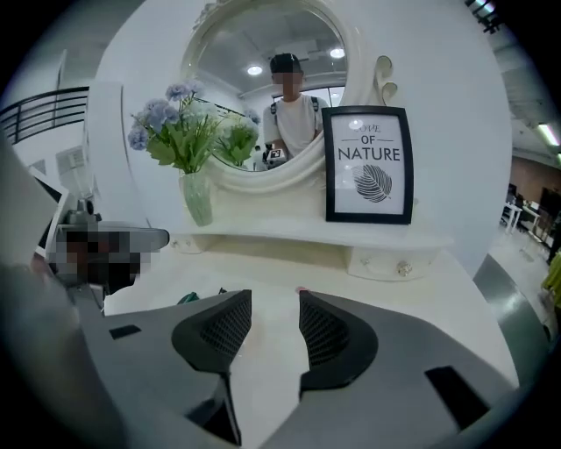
The distance between the lens and the surface at (203, 230) is 28 cm.
Looking through the camera, the surface at (313, 273) is about 24 cm away.
Looking at the surface at (327, 283) and the surface at (245, 138), the one further back is the surface at (245, 138).
As the crow flies, the surface at (261, 285) to the surface at (379, 188) is 27 cm.
